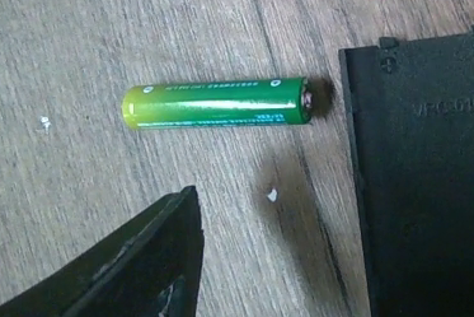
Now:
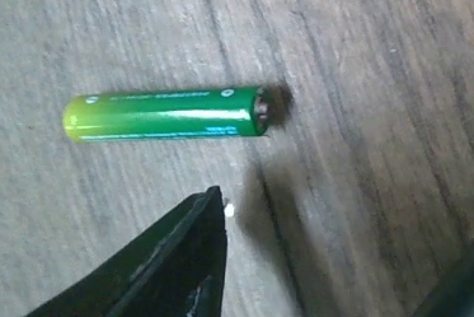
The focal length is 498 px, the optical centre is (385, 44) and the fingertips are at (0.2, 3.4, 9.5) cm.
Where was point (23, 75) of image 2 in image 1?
[81, 68]
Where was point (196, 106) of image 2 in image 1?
[246, 95]
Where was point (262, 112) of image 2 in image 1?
[307, 102]
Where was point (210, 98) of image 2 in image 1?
[259, 88]
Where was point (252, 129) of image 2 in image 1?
[298, 116]
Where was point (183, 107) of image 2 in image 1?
[233, 97]
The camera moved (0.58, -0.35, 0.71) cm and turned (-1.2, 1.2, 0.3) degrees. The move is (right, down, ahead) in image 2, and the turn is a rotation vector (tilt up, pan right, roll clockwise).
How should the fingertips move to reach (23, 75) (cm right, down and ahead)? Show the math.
In image 1: (81, 68)
Lens distortion: small
Without the rotation = (81, 68) rotated by (1.2, -1.2, -0.3) degrees = (67, 59)
Disparity in x = 67 − 23 = 44 px
Pixels from centre = 67 − 385 = -318 px
Depth = (focal length × move right − pixels from centre × move ahead) ÷ disparity = (498 × 0.58 − (-318) × 0.71) ÷ 44 = (288.84 − (-225.78)) ÷ 44 = 514.62 ÷ 44 = 11.7 cm
Right of the camera = (x − centre x) × depth ÷ focal length = (23 − 385) × 11.7 ÷ 498 = -8.5 cm
Down from the camera = (y − centre y) × depth ÷ focal length = (75 − 44) × 11.7 ÷ 498 = 0.7 cm
From the fingertips = (right, down, depth) − fingertips = (-8.5, 0.7, 11.7) − (0.2, 3.4, 9.5) = (-8.7, -2.7, 2.2) cm
Between the fingers? no
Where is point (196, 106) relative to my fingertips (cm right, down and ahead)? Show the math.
In image 1: (246, 95)
Lens distortion: small
Without the rotation = (246, 95) rotated by (1.2, -1.2, -0.3) degrees = (235, 86)
Disparity in x = 235 − 196 = 39 px
Pixels from centre = 235 − 385 = -150 px
Depth = (focal length × move right − pixels from centre × move ahead) ÷ disparity = (498 × 0.58 − (-150) × 0.71) ÷ 39 = (288.84 − (-106.5)) ÷ 39 = 395.34 ÷ 39 = 10.1 cm
Right of the camera = (x − centre x) × depth ÷ focal length = (196 − 385) × 10.1 ÷ 498 = -3.8 cm
Down from the camera = (y − centre y) × depth ÷ focal length = (106 − 44) × 10.1 ÷ 498 = 1.3 cm
From the fingertips = (right, down, depth) − fingertips = (-3.8, 1.3, 10.1) − (0.2, 3.4, 9.5) = (-4.0, -2.1, 0.6) cm
Between the fingers? maybe
